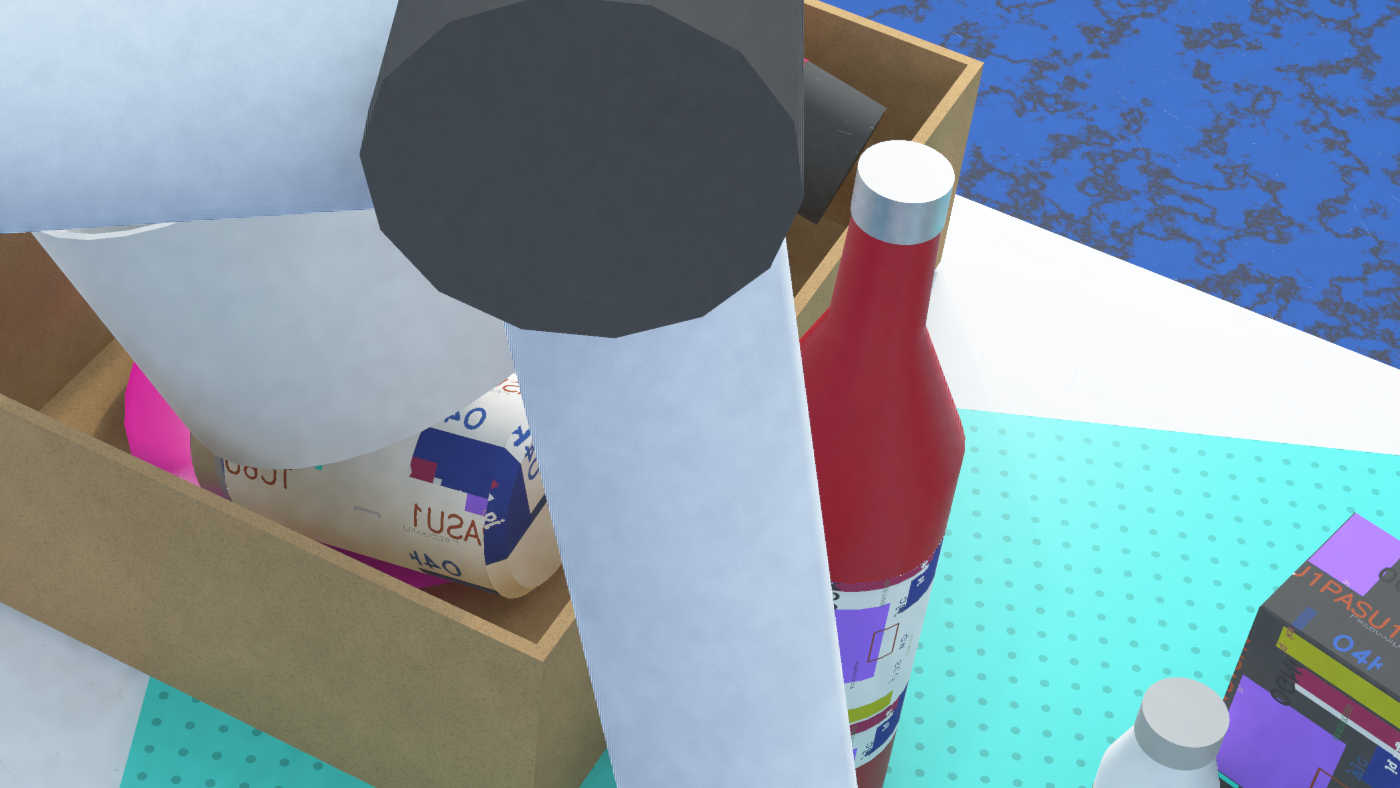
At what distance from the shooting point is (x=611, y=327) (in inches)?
18.65

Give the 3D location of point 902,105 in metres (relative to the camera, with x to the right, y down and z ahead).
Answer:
(0.093, -0.133, 1.136)

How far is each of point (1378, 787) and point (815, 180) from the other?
0.366m

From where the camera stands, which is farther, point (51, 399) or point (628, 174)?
point (51, 399)

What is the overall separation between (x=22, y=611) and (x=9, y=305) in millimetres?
125

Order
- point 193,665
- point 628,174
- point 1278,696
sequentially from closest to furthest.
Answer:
point 628,174, point 1278,696, point 193,665

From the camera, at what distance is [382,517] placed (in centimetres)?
94.6

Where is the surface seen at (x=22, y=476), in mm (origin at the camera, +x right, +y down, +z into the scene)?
(-254, 31, 925)

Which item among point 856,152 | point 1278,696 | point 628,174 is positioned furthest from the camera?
point 856,152

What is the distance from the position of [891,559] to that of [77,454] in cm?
30.0

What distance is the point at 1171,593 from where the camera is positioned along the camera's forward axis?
1.053m

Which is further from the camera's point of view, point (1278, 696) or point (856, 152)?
point (856, 152)

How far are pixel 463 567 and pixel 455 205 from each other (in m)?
0.502

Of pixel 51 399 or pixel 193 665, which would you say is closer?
pixel 193 665

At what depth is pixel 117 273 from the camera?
0.844m

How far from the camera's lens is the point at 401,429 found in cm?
87.7

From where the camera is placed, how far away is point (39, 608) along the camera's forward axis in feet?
3.215

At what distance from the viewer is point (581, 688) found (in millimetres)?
901

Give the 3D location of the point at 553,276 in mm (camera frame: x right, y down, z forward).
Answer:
(-28, -22, 465)

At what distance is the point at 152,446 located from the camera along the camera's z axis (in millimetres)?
1034

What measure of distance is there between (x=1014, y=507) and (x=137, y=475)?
39.1cm

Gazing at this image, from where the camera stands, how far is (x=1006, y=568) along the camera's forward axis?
105.5cm

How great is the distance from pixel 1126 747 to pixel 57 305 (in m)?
0.485
